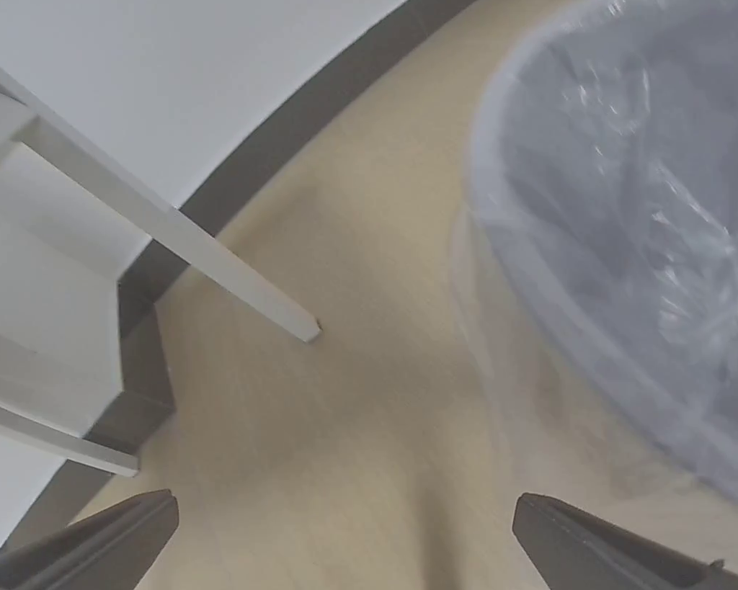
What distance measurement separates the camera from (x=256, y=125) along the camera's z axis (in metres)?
0.630

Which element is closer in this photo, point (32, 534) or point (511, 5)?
point (32, 534)

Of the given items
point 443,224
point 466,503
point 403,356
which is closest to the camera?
point 466,503

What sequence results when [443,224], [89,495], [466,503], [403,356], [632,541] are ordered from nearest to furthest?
[632,541] → [466,503] → [403,356] → [443,224] → [89,495]

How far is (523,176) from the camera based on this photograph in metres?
0.123

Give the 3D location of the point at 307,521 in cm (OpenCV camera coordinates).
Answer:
(-5.9, 22.4, 32.7)

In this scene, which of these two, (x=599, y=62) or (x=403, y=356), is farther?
(x=403, y=356)

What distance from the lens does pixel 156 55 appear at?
1.567ft

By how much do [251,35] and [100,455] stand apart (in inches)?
27.95

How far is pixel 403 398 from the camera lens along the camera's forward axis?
0.352 metres

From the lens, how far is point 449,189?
463 millimetres

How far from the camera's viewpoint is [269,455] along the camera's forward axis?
38.8 cm

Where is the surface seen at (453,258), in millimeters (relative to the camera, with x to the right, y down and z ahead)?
(93, -41, 406)

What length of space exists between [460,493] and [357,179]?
45.4cm

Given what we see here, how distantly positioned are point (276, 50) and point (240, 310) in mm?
458

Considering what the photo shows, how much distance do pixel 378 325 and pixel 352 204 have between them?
0.701ft

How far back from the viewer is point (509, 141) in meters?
0.124

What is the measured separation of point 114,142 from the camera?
0.510 meters

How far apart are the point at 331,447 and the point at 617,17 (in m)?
0.394

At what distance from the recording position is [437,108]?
22.22 inches

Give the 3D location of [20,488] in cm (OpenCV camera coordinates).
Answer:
(-56.3, 31.0, 40.5)

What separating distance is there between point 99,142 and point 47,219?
16.1 centimetres

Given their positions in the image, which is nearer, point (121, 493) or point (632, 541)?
point (632, 541)
